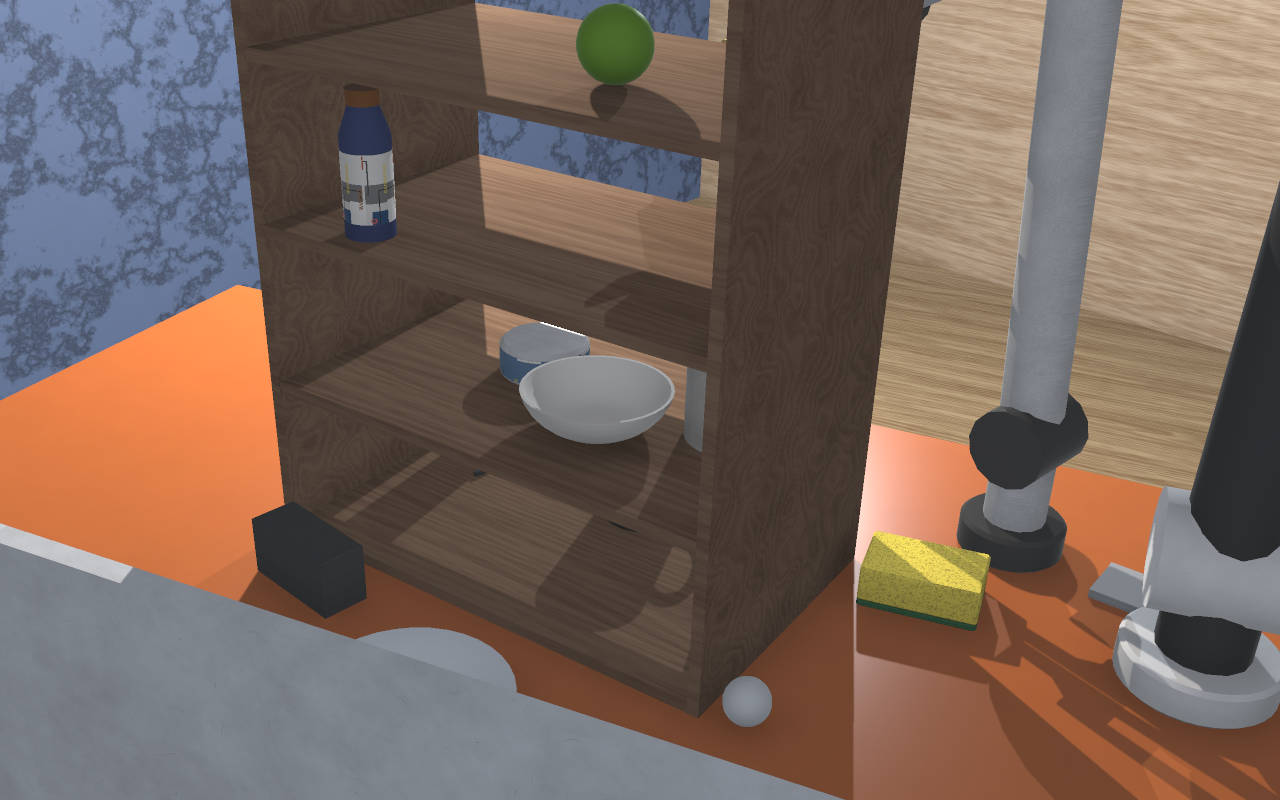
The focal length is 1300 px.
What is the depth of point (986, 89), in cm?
416.0
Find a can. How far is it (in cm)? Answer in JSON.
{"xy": [537, 348], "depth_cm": 119.9}
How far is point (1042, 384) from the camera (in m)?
1.180
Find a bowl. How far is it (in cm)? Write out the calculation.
Position in the image: (596, 397)
Edges: (522, 399), (672, 399)
Size in the image = 672 − 522 = 150 px
Actual size ≈ 13.1 cm
Depth = focal length × actual size / size in the image = 1300 × 13.1 / 150 = 113.5 cm
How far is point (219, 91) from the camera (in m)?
3.386
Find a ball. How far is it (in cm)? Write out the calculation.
Position in the image: (747, 701)
Edges: (747, 676), (747, 726)
Size in the image = 726 − 676 = 50 px
Actual size ≈ 3.8 cm
Depth = focal length × actual size / size in the image = 1300 × 3.8 / 50 = 98.8 cm
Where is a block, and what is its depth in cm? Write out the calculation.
Position in the image: (309, 559)
Edges: (253, 518), (365, 597)
Size in the image = √((365 − 253)² + (597 − 518)²) = 137 px
Actual size ≈ 12.6 cm
Depth = focal length × actual size / size in the image = 1300 × 12.6 / 137 = 119.6 cm
